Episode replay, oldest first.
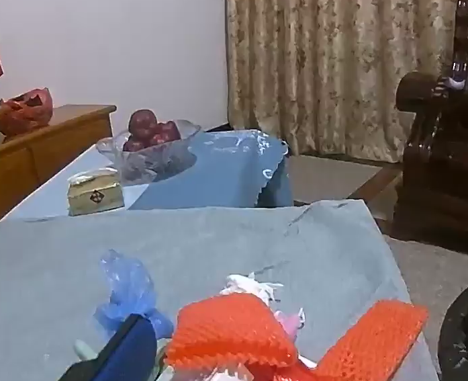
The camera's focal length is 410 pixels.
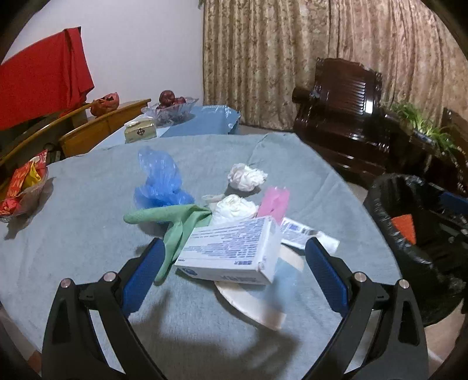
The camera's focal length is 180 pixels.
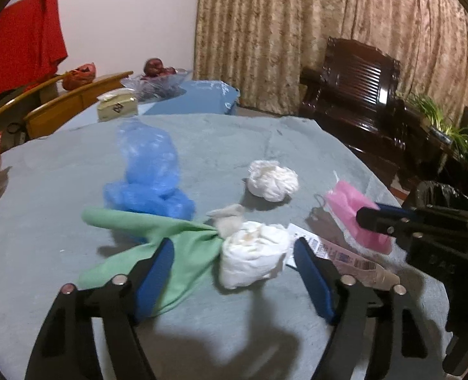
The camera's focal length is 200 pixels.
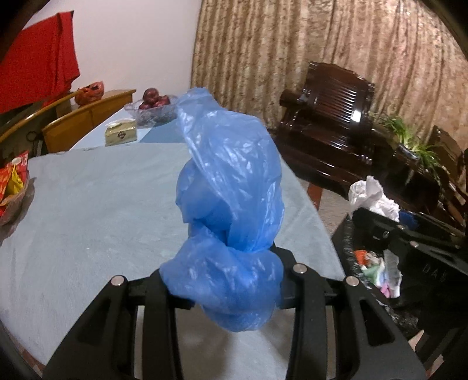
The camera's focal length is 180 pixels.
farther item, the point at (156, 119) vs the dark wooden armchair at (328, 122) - the dark wooden armchair at (328, 122)
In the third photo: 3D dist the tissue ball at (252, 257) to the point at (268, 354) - 8 cm
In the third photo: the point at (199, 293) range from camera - 15 cm
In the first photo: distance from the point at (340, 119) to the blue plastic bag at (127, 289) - 218 cm
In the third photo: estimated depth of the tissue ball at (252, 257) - 13 cm
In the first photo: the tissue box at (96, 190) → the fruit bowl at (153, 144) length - 22 cm
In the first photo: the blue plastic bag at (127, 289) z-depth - 43 cm
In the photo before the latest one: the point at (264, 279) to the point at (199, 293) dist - 6 cm
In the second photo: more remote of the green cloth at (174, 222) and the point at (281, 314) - the green cloth at (174, 222)
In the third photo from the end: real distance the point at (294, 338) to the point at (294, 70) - 224 cm
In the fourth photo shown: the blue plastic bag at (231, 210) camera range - 7 cm
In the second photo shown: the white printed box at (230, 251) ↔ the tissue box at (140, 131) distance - 57 cm
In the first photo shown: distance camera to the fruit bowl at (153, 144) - 98 cm
